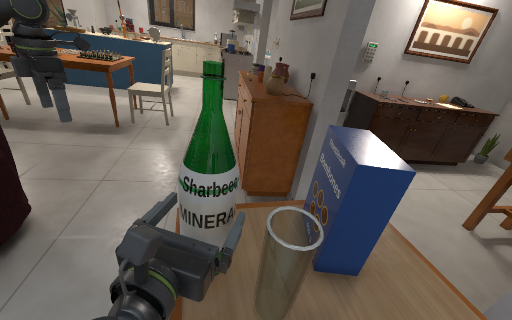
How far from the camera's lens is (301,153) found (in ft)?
5.827

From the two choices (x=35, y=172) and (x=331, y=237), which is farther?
(x=35, y=172)

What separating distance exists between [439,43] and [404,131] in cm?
116.9

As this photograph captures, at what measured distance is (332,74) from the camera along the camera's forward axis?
1.396m

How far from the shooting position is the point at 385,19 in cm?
253.0

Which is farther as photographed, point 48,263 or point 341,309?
point 48,263

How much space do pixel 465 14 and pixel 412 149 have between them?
1.654 meters

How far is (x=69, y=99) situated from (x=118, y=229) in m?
3.135

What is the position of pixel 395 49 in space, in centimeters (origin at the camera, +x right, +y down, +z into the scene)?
(169.8, -134.5, 271.2)

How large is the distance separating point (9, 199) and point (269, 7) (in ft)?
13.247

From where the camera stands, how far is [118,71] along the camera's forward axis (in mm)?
4153

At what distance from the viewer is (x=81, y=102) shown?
342.5 cm

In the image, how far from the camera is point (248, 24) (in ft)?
16.711

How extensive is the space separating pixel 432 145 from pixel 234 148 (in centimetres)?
257.5

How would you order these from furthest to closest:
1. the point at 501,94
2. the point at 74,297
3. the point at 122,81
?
1. the point at 122,81
2. the point at 501,94
3. the point at 74,297

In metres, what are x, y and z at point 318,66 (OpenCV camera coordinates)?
(0.435, -0.650, 1.550)

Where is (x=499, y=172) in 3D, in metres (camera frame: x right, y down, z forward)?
(3.535, 0.181, 3.234)

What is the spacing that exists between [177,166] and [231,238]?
2.080 meters

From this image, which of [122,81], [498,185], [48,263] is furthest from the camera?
[122,81]

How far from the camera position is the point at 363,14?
4.108 feet

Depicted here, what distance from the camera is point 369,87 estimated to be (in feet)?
9.544

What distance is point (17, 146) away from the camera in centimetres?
217.1

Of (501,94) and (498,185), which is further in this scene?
(501,94)
